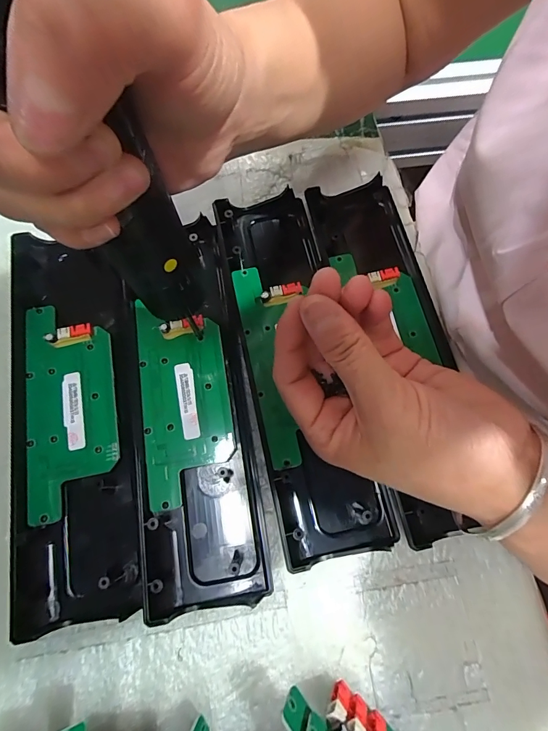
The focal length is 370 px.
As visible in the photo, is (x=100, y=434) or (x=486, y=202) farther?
(x=100, y=434)

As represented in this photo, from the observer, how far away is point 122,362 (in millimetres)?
243

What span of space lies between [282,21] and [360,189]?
138 mm

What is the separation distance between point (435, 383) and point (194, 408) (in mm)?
142

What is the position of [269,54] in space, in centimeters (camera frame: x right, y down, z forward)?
(-0.2, -12.6, 15.0)

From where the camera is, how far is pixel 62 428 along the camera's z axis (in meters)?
0.230

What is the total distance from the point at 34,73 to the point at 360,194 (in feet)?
0.822

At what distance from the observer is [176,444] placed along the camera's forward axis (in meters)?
0.228

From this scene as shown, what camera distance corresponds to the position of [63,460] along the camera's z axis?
22.4cm

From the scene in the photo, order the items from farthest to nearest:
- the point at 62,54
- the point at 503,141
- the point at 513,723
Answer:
the point at 513,723 > the point at 503,141 > the point at 62,54

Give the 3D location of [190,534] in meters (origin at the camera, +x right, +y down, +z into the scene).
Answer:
(-0.050, 0.101, 0.220)

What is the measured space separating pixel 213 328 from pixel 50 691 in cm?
22.3

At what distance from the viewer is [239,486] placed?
0.752 ft

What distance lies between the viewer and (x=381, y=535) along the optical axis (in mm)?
220

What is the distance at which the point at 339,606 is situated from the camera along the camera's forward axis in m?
0.215

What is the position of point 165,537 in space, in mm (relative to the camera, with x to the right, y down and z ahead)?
(-63, 99, 214)

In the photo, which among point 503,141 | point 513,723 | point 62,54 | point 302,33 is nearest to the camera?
point 62,54

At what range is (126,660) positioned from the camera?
20.4 cm

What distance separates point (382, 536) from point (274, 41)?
10.01 inches

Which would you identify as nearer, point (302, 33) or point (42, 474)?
point (302, 33)

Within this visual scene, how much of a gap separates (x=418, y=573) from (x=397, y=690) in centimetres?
6.0

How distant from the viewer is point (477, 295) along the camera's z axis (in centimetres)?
23.1
